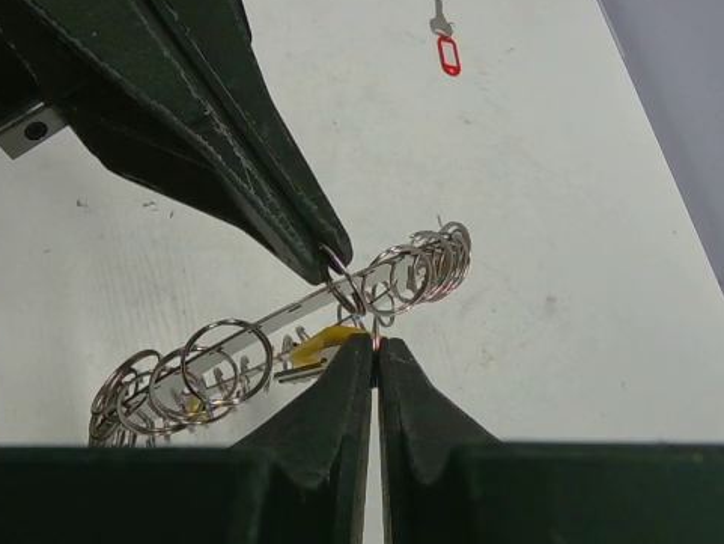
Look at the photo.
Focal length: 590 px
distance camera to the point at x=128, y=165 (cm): 16.7
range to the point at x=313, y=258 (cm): 14.3
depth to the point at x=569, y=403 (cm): 50.4
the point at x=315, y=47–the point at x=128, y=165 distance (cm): 40.9
